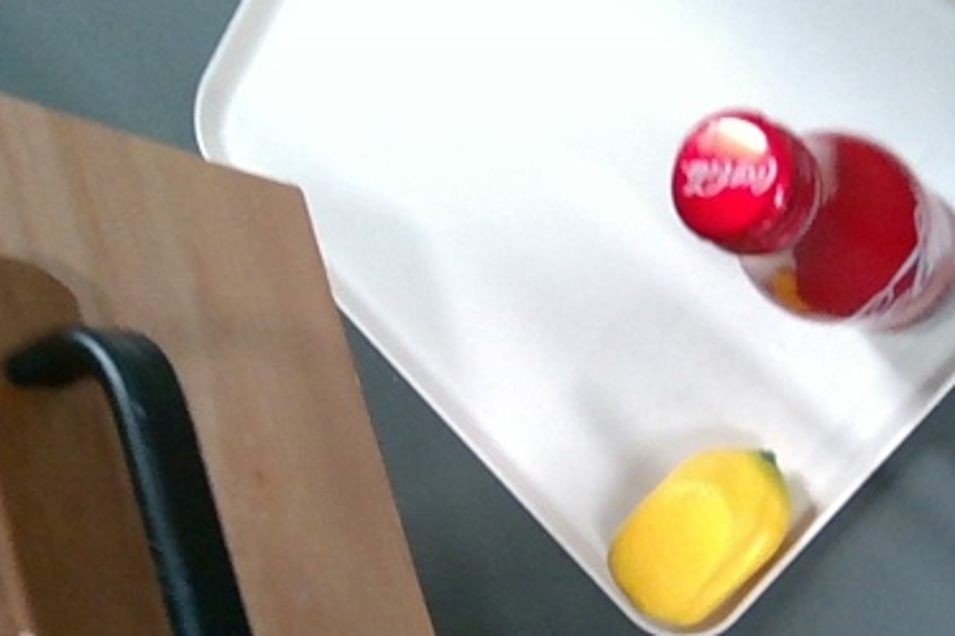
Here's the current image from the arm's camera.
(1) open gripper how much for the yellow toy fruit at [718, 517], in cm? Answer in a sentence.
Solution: A grasp on the yellow toy fruit at [718, 517] requires a jaw opening of about 4.9 cm.
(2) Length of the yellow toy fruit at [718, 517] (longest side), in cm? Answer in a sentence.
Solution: The longest side of the yellow toy fruit at [718, 517] is approximately 7.9 cm.
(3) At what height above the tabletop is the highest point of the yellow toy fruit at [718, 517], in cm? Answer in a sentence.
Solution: Measured up from the tabletop, the highest point of the yellow toy fruit at [718, 517] is at 4.1 cm.
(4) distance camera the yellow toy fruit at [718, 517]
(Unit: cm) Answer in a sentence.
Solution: The depth of the yellow toy fruit at [718, 517] is 37.2 cm.
